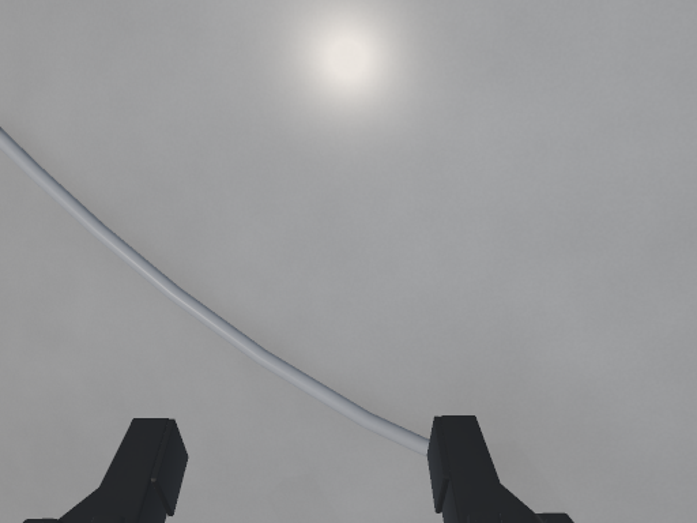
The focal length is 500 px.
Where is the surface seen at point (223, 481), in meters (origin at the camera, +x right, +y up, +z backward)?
(-0.044, -0.077, -0.174)

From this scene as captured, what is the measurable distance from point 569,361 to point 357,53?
10.0 centimetres

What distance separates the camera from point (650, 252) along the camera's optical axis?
0.407 feet

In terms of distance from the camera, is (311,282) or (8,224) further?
(8,224)

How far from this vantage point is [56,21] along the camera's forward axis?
0.152 m

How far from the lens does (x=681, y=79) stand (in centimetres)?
11.5

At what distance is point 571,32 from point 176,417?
166mm

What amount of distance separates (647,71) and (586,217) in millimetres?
36

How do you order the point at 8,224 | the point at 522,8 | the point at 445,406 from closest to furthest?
1. the point at 522,8
2. the point at 445,406
3. the point at 8,224

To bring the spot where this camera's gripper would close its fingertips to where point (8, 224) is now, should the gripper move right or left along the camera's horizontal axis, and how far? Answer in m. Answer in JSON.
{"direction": "left", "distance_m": 0.107}

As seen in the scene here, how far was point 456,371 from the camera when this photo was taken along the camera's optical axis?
14.4 centimetres

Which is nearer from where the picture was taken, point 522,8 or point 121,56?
point 522,8

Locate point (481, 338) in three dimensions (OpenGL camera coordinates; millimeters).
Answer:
(37, -22, -140)

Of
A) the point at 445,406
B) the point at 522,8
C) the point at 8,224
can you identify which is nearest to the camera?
the point at 522,8

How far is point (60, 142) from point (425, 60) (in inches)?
4.65

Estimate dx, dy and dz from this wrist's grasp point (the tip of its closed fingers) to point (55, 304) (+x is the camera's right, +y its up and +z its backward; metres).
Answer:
(-0.092, 0.032, -0.041)

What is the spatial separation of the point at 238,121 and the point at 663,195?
113 mm

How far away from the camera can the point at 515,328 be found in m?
0.137

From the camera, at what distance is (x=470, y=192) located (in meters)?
0.132

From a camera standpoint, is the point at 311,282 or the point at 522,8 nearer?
the point at 522,8

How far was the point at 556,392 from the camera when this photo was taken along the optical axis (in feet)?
0.452

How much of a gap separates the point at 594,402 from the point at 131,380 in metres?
0.148

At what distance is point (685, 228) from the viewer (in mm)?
121

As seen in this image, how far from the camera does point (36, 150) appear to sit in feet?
0.539

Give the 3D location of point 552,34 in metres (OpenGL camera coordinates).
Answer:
(0.049, 0.054, -0.119)

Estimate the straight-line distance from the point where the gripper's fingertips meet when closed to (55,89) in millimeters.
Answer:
132
